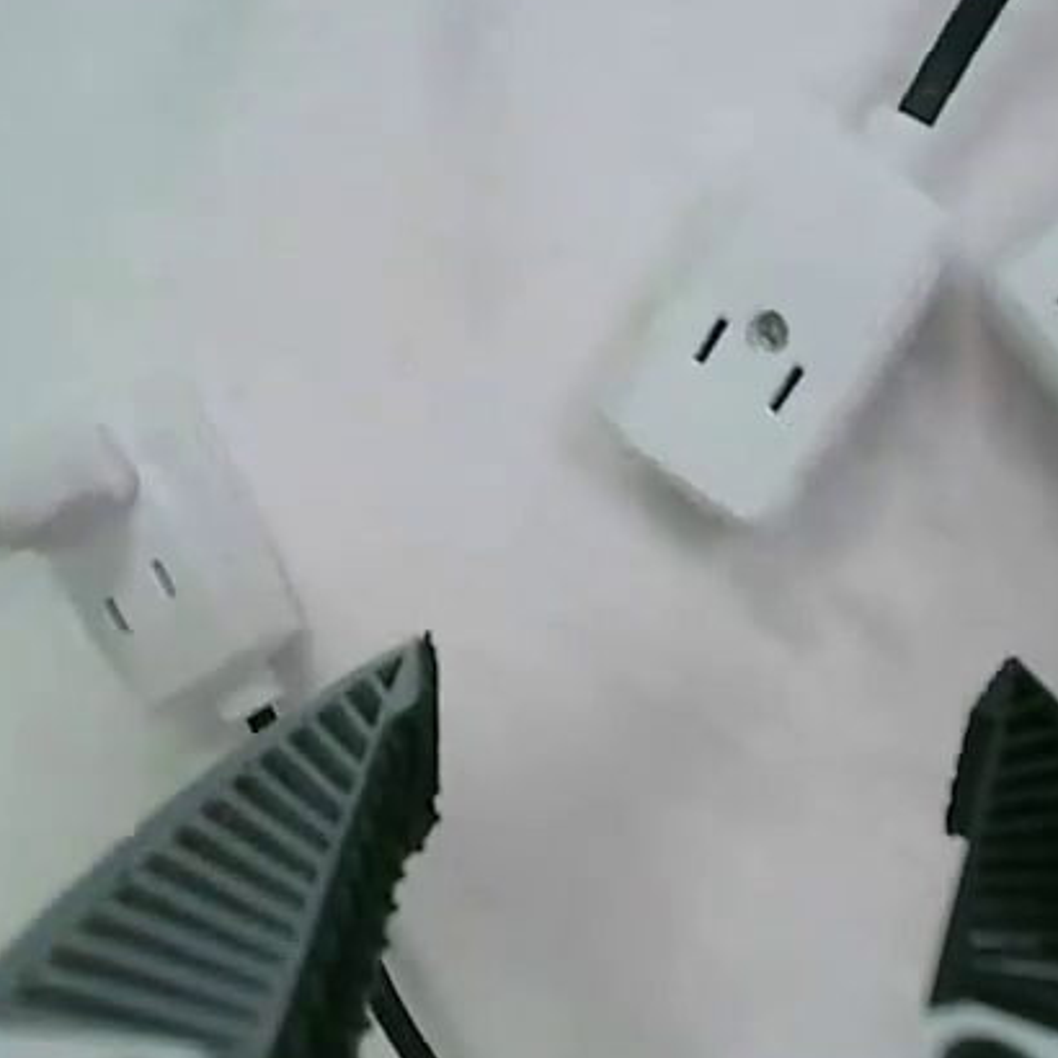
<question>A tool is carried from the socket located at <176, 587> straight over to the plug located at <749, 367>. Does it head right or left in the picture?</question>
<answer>right</answer>
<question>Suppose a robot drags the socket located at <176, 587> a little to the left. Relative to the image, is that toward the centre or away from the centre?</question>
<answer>away from the centre</answer>
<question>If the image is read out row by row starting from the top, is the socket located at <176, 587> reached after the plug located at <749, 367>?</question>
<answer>yes</answer>
